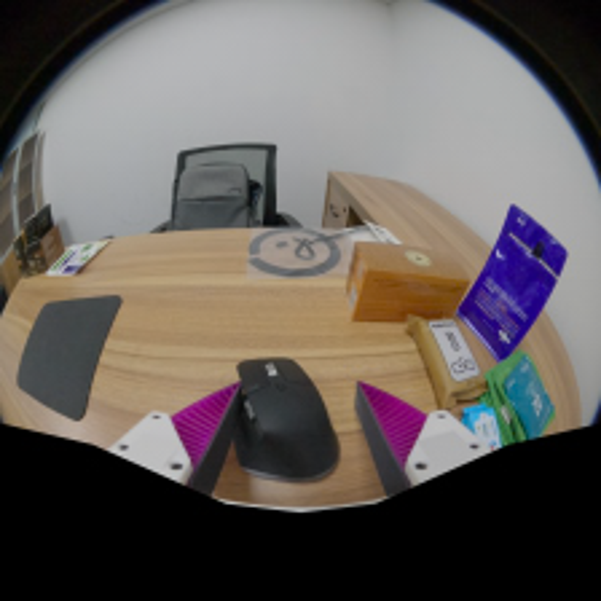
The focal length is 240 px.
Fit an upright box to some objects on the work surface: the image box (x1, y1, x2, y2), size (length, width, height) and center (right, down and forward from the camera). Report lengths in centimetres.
black computer mouse: [233, 357, 338, 480]; [9.8, 7.4, 5.1]; [-1.3, 9.2, 16.2] cm
brown paper package: [408, 314, 488, 411]; [13.3, 6.4, 3.1]; [14.7, 7.5, 21.5] cm

